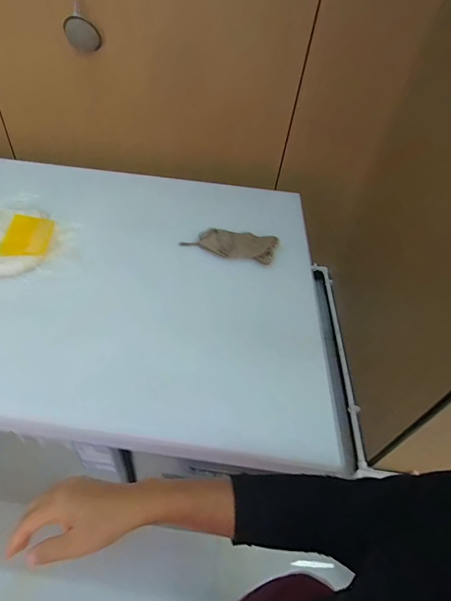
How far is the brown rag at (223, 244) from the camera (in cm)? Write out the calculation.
Opposite edges: (179, 243), (273, 259)
True size ~ 24.1 cm
Size in pixels = sqrt((273 - 179)**2 + (259 - 243)**2) = 95 px
Focal length ~ 360 px
Depth = focal length * true size / size in pixels = 360 * 24.1 / 95 = 91.3 cm
